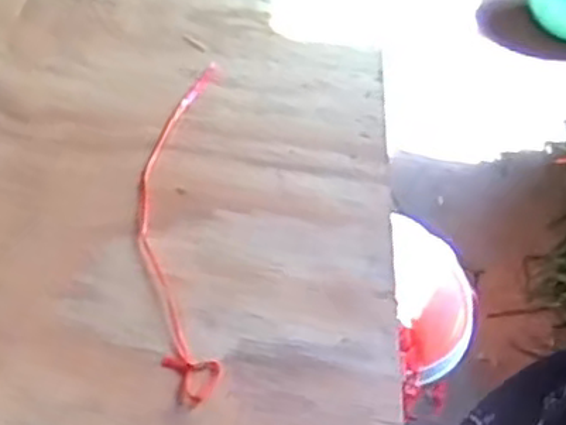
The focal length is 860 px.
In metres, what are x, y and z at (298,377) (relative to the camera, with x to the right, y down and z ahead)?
(0.009, 0.100, 0.527)

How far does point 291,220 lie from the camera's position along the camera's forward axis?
2.018 feet

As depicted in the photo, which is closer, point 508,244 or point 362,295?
point 362,295

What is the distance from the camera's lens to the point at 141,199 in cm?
60.1

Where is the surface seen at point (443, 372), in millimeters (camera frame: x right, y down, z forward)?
(179, 178, 986)

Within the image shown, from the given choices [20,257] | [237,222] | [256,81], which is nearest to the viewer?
[20,257]

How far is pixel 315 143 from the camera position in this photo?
2.211 feet

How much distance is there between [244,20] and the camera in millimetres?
759

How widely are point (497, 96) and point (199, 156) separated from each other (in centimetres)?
134.8

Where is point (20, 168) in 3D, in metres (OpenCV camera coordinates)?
(-0.187, -0.031, 0.604)

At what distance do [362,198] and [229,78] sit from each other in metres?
0.158

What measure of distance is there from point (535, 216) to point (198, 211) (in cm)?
98.7

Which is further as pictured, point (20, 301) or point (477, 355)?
point (477, 355)

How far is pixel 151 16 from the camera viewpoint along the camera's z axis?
2.427 ft

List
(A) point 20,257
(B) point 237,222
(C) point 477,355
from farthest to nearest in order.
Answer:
1. (C) point 477,355
2. (B) point 237,222
3. (A) point 20,257

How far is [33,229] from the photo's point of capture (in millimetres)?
567

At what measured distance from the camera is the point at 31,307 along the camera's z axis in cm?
52.8

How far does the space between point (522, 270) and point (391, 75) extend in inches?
25.36

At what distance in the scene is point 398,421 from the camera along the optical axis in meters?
0.522

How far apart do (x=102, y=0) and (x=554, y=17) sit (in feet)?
4.523

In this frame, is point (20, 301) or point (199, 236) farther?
point (199, 236)

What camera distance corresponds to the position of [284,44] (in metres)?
0.747

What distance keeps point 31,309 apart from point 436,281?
28.14 inches
